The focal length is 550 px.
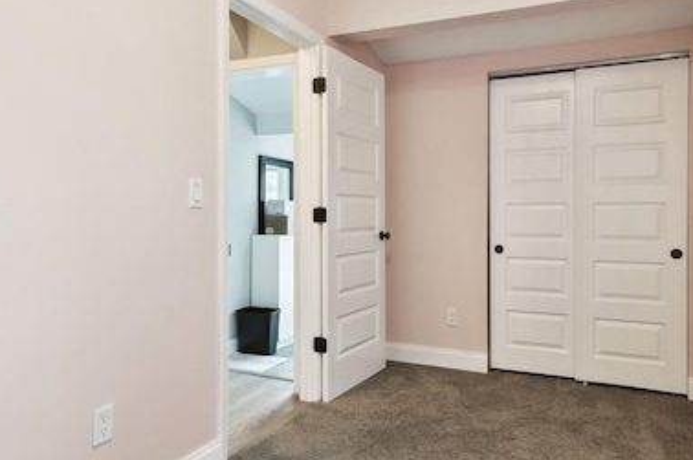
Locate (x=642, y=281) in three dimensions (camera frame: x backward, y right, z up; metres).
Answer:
(-3.45, 1.89, -0.32)

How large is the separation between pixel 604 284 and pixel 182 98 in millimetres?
2838

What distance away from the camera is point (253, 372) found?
398 cm

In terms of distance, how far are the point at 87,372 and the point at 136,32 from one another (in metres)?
1.20

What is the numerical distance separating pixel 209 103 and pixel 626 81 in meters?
2.66

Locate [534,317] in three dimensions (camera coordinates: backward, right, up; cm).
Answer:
(-378, 130, -60)

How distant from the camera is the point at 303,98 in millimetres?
3224

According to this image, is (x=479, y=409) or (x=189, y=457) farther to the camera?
(x=479, y=409)

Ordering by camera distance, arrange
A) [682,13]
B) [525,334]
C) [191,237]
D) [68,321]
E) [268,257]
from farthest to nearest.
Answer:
1. [268,257]
2. [525,334]
3. [682,13]
4. [191,237]
5. [68,321]

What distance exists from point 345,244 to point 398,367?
3.79 ft

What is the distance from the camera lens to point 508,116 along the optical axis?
3.81 m

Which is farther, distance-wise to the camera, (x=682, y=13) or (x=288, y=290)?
(x=288, y=290)

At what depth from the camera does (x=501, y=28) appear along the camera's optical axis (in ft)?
11.5

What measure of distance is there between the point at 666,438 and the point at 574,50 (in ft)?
7.82

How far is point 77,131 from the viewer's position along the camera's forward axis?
1791mm

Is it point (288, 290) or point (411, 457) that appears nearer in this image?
point (411, 457)

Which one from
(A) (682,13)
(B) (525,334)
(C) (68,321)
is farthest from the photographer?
(B) (525,334)

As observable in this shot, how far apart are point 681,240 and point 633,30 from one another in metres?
1.35

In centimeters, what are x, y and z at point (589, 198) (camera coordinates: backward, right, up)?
(-357, 161, 21)

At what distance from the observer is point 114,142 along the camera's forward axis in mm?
1926

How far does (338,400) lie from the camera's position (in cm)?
327

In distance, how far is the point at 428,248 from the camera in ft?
13.3

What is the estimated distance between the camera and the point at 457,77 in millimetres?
3915
